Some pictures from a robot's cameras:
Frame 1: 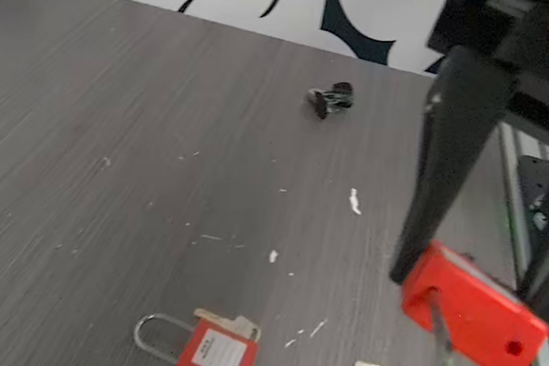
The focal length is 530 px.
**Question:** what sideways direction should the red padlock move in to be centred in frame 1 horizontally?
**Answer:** Left.

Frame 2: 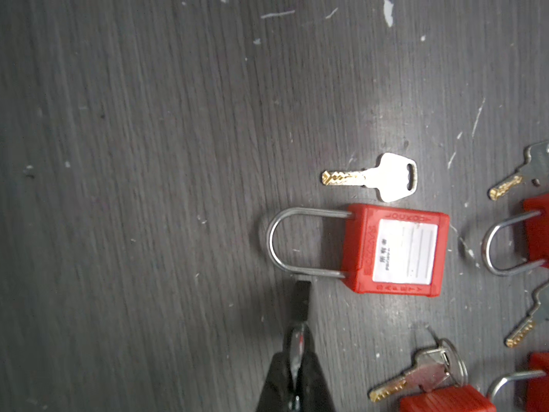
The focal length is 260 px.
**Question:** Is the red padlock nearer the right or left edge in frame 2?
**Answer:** Right.

